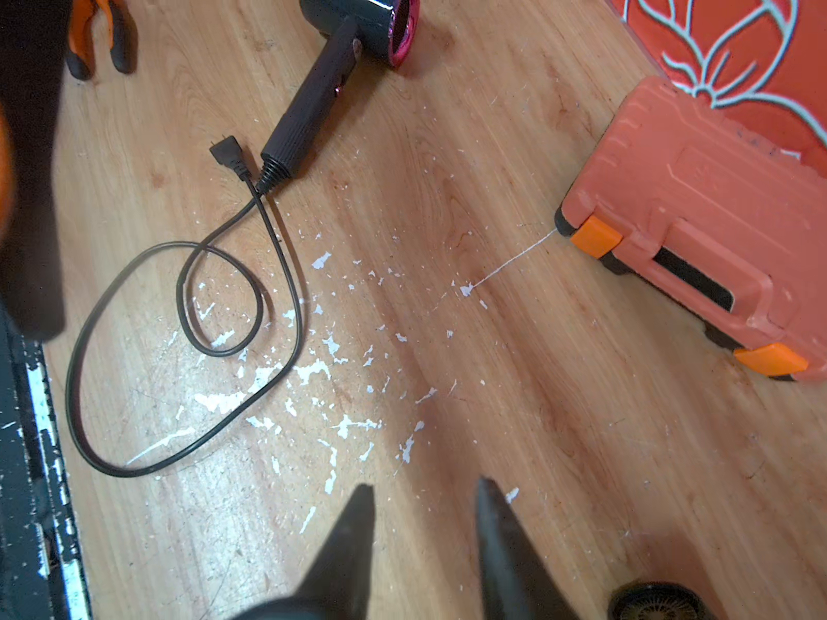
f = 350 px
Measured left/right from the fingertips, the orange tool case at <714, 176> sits 27.5 cm to the right.
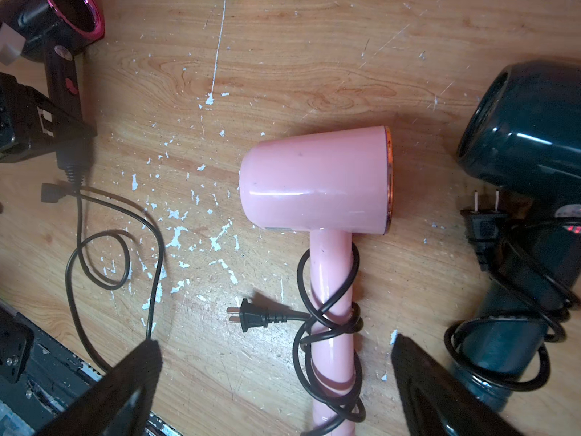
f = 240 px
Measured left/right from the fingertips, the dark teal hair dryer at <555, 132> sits 15.3 cm to the right.
